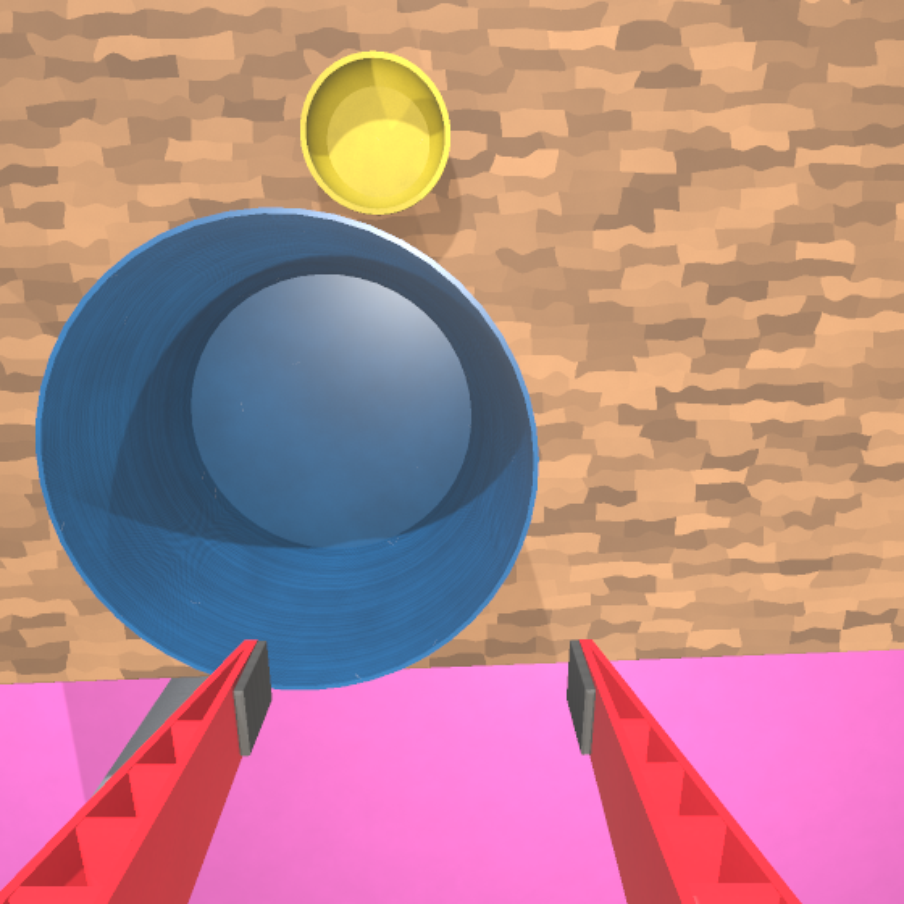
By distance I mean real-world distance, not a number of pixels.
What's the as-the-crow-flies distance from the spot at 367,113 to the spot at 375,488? 23.1 centimetres
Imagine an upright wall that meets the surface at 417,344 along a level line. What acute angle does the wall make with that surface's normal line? 0°
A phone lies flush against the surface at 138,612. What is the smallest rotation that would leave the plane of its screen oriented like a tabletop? 86°
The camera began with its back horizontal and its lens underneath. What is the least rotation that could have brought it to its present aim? 14°
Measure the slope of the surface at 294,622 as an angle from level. 81°
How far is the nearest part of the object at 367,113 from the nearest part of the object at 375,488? 2.9 centimetres
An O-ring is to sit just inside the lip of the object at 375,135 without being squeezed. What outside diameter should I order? 7.9 centimetres
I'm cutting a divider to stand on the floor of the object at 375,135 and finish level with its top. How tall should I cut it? 2.0 centimetres
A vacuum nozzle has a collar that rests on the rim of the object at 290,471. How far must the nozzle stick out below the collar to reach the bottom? 12.8 centimetres
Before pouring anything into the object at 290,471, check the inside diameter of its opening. 22.7 centimetres
